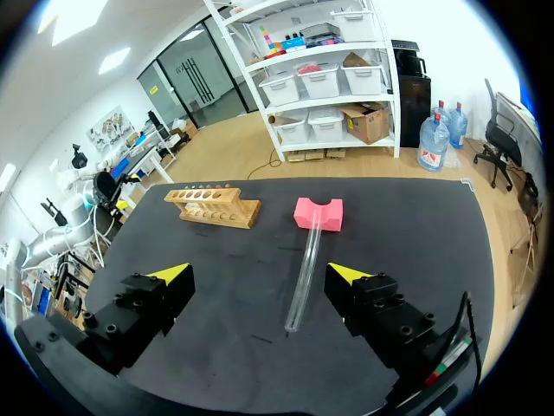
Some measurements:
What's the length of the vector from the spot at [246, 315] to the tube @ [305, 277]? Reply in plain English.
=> The distance is about 0.114 metres.
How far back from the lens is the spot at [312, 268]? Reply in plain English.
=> The depth is 0.265 metres.
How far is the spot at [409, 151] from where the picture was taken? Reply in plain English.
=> Looks like 1.267 metres.
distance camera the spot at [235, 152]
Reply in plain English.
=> 2.400 metres.
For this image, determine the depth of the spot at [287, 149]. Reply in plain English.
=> Looks like 1.714 metres.
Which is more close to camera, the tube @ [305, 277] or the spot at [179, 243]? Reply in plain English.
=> The tube @ [305, 277] is nearer the lens.
